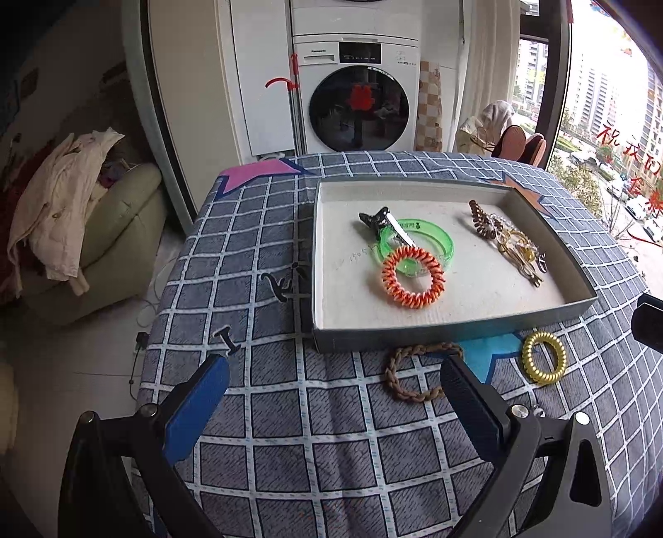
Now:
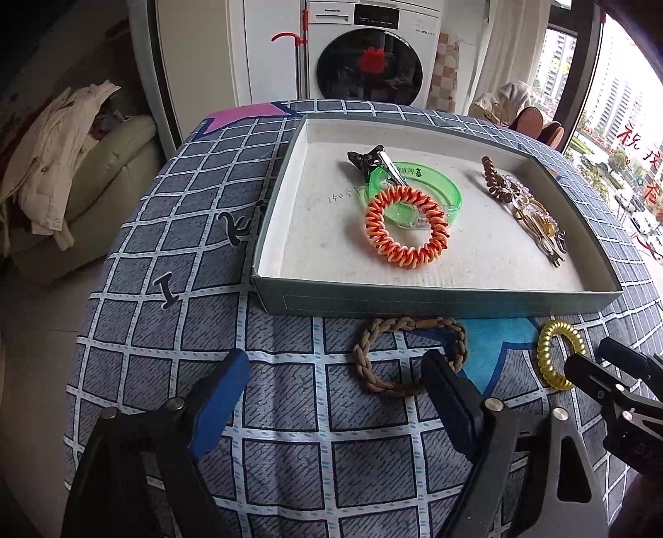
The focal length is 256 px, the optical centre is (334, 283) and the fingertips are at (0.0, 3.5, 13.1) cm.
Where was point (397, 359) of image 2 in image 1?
[415, 375]
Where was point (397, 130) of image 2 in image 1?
[396, 186]
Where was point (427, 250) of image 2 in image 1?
[429, 294]
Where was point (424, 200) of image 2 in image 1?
[425, 255]
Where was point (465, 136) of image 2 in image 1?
[454, 182]
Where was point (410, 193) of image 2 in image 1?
[413, 251]
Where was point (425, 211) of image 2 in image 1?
[426, 263]
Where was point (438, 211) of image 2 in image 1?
[435, 263]
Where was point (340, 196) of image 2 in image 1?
[358, 254]
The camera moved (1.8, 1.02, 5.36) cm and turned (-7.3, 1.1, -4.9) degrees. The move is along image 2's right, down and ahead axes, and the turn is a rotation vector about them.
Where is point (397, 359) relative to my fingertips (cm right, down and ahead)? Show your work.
Match in image 1: (415, 375)
Lens distortion: too large to triangulate
Depth by eye ≈ 12.3 cm
Right of the camera ≈ 3.2 cm
Down from the camera ≈ 3.9 cm
From the fingertips = (right, down, depth) - fingertips = (3.2, 3.9, 12.3) - (0.0, 3.5, 13.1) = (3.2, 0.4, -0.8) cm
Between the fingers? maybe
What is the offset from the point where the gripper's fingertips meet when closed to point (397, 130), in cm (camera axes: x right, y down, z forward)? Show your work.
Match in image 1: (396, 186)
Lens distortion: too large to triangulate
Depth by eye ≈ 23.2 cm
Right of the camera ≈ 6.7 cm
Down from the camera ≈ -16.3 cm
From the fingertips = (right, down, depth) - fingertips = (6.7, -16.3, 23.2) - (0.0, 3.5, 13.1) = (6.7, -19.8, 10.1) cm
Between the fingers? no
